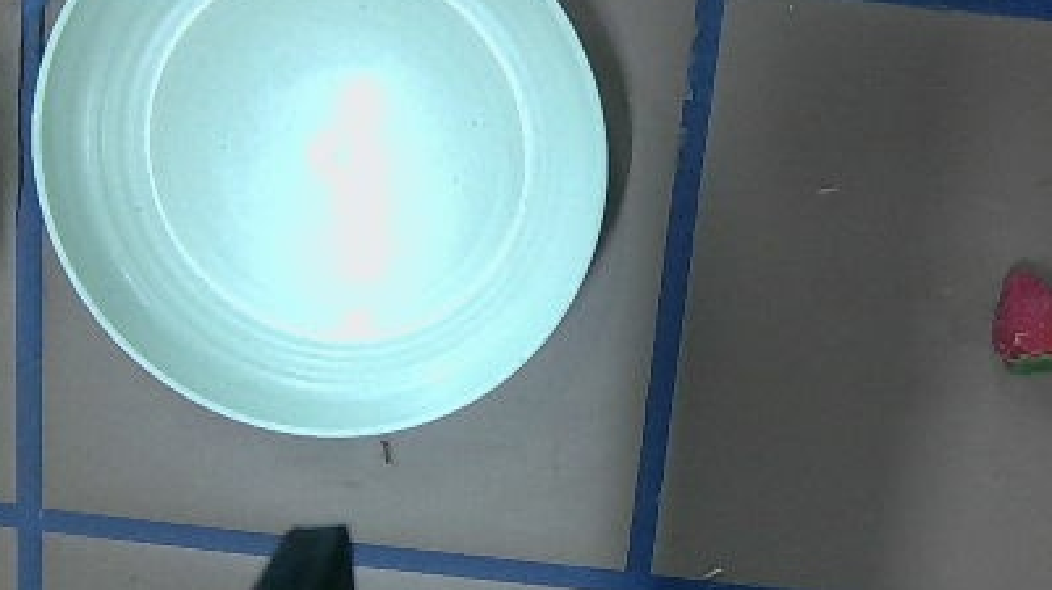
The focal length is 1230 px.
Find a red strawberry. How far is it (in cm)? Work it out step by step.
Location: (1040, 323)
Edge pixels: (1036, 276), (1036, 371)
Size in the image = 371 - 276 = 95 px
Physical size ~ 3.4 cm
Distance from the camera = focal length * physical size / size in the image = 1230 * 3.4 / 95 = 44.0 cm
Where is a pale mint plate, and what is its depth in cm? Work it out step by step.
Location: (323, 124)
Edge pixels: (32, 150), (604, 150)
Size in the image = 604 - 32 = 572 px
Physical size ~ 19.7 cm
Distance from the camera = focal length * physical size / size in the image = 1230 * 19.7 / 572 = 42.4 cm
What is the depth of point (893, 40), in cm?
43.3
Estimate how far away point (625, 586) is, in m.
0.482
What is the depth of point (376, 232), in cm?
44.5
